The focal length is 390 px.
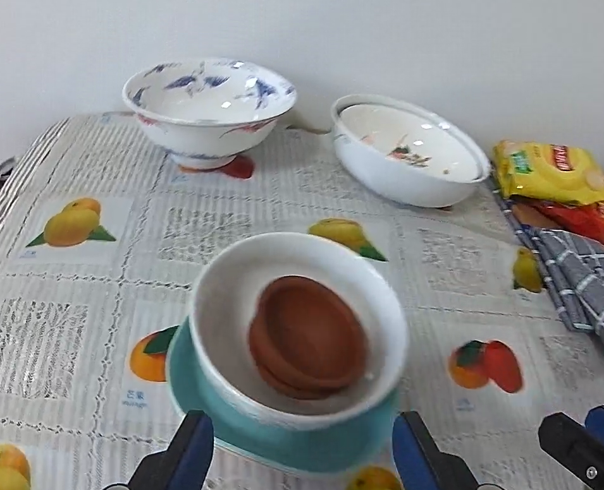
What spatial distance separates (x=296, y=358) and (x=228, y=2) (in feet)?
1.401

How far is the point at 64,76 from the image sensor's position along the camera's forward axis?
42.3 centimetres

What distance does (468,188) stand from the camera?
38.8 centimetres

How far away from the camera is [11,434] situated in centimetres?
17.9

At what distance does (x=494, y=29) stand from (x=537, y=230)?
11.54 inches

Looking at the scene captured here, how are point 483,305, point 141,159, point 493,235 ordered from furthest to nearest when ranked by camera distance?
point 493,235
point 141,159
point 483,305

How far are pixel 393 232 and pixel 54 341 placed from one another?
31.6 cm

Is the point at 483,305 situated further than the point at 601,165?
No

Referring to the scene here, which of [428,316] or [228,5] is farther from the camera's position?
[228,5]

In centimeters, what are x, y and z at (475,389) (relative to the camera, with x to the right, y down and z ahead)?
(14.4, 11.4, 28.2)

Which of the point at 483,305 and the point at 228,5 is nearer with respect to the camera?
the point at 483,305

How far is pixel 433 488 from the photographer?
0.072 metres

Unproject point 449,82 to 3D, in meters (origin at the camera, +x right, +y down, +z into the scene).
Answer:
(0.208, -0.244, 0.503)

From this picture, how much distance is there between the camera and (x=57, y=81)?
0.425 meters

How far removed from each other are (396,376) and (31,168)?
1.401 ft

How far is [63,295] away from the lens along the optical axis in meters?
0.262

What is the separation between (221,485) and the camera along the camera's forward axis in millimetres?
195

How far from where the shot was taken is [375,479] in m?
0.216

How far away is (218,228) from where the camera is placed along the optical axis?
34.5cm

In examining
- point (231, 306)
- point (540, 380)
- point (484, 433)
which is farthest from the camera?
point (540, 380)

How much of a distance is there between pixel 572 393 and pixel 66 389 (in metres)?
0.444

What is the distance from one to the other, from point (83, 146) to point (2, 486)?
1.213ft

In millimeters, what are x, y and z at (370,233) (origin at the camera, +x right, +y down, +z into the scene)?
(65, -12, 370)
